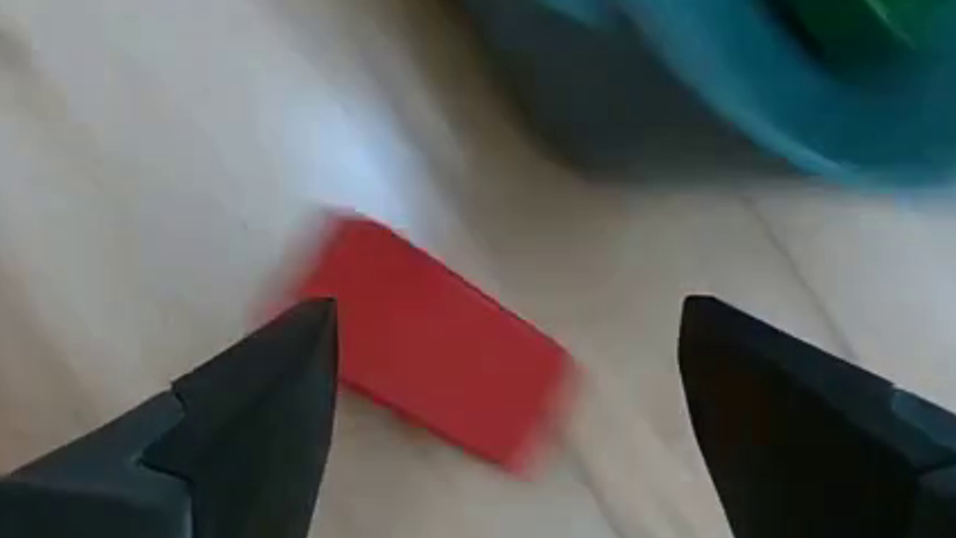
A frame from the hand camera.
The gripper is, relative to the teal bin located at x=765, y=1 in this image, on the left.
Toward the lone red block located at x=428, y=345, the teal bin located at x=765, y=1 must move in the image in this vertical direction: down.
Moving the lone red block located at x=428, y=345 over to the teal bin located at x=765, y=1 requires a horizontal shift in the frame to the right.
